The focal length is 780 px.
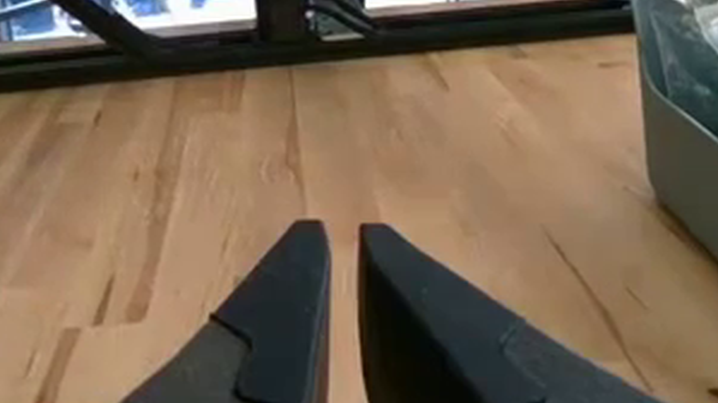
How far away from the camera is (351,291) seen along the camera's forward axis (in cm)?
40.9

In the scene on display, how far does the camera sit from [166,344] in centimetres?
37.4

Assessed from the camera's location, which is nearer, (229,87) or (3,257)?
(3,257)

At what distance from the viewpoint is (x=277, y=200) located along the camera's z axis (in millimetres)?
500

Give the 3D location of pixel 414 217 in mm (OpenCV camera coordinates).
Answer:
(31, 8, 474)

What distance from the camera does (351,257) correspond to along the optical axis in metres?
0.438

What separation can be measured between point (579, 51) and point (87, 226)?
1.514 ft

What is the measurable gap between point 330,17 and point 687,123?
1.434 feet

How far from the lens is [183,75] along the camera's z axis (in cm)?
72.9

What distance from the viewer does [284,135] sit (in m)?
0.588

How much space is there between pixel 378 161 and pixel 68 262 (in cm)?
21.5

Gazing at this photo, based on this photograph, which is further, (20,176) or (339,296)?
(20,176)

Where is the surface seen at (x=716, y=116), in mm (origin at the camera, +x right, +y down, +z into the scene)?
(185, -46, 425)

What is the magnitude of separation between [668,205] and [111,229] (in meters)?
0.324

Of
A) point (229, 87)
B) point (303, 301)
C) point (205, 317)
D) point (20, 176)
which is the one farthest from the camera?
point (229, 87)

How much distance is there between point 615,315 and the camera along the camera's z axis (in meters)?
0.385

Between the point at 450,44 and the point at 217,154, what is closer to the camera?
the point at 217,154

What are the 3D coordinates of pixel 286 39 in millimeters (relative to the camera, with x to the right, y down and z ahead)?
(-71, -157, 737)

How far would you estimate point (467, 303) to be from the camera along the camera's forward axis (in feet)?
0.269

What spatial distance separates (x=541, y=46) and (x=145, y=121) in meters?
0.369

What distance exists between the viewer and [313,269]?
0.088 m

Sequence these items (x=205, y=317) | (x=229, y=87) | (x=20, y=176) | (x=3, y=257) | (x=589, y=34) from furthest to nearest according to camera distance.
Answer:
(x=589, y=34), (x=229, y=87), (x=20, y=176), (x=3, y=257), (x=205, y=317)
